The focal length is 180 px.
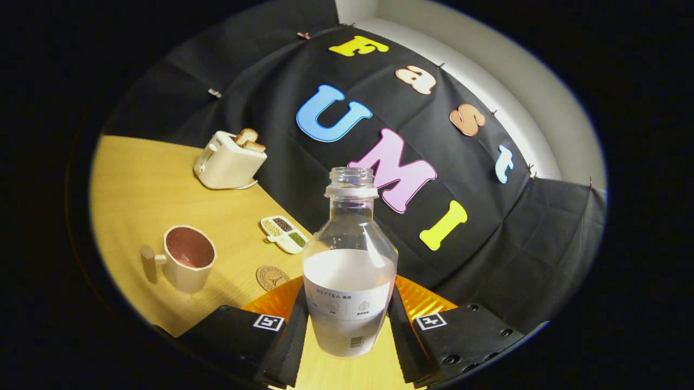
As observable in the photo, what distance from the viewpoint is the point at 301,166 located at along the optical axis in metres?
0.764

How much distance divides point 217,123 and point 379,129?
93.4cm

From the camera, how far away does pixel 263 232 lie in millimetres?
448

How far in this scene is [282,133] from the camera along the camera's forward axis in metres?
0.749

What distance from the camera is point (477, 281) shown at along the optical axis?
0.687m

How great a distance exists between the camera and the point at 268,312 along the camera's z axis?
0.077 m

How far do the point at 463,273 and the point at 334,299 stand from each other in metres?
1.016

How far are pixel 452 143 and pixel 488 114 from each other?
472mm

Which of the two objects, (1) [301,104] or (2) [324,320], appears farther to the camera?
(1) [301,104]

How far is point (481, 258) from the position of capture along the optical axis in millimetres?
758

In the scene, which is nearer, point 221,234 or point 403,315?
point 403,315

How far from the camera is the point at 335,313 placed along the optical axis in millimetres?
90

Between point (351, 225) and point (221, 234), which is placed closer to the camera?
point (351, 225)

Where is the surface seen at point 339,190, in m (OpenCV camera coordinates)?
(-0.007, -0.007, 0.100)

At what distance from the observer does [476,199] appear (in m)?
0.775

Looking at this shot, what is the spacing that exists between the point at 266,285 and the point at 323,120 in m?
0.776

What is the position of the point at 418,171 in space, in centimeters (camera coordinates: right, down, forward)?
(30.7, -16.0, 76.2)
